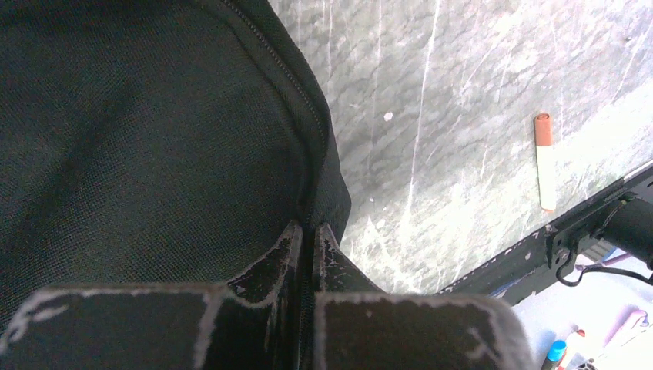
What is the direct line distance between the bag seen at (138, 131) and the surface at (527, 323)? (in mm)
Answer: 550 mm
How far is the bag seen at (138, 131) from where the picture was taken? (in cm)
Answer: 16.5 cm
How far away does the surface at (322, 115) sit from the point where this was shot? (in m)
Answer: 0.176 m
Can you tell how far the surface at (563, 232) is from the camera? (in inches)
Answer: 15.2 in
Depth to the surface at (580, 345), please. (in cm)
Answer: 60.7 cm
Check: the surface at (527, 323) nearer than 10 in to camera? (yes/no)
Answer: no
